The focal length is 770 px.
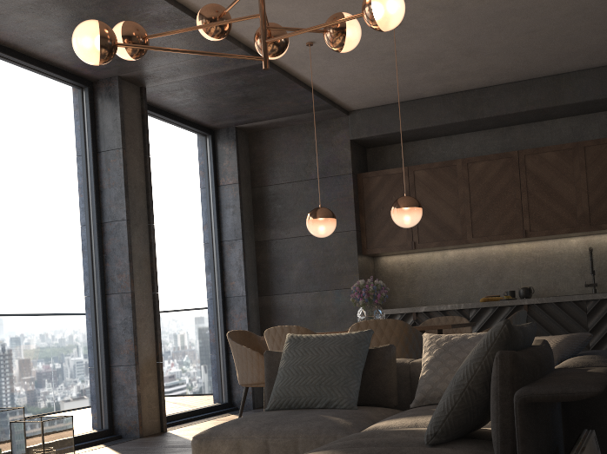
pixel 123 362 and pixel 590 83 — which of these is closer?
pixel 123 362

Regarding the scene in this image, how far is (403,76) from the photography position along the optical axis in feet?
23.6

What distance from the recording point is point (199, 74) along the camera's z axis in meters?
6.70

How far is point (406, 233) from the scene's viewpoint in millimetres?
7936

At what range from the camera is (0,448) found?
8.86ft

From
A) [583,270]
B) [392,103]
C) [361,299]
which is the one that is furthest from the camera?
[392,103]

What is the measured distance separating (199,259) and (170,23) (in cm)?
292

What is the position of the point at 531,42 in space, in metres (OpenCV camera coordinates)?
(1.90, -1.53, 6.47)

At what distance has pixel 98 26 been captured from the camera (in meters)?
3.47

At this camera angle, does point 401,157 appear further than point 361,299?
Yes

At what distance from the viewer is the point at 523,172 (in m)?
7.48

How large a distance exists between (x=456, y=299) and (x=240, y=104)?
9.70ft

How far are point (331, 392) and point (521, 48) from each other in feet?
13.1

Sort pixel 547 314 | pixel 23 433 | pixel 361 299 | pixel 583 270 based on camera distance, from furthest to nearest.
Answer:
1. pixel 583 270
2. pixel 547 314
3. pixel 361 299
4. pixel 23 433

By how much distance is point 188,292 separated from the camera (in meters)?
7.69

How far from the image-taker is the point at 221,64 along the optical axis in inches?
256

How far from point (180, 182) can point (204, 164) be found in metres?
0.54

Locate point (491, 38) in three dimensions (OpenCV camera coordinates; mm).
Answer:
(1529, -1521, 6338)

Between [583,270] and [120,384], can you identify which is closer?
[120,384]

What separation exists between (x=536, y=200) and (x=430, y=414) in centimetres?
454

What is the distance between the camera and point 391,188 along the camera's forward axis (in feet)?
26.4

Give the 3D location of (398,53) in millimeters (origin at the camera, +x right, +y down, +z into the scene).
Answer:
(801, -1444, 6573)

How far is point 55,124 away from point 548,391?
5.11m
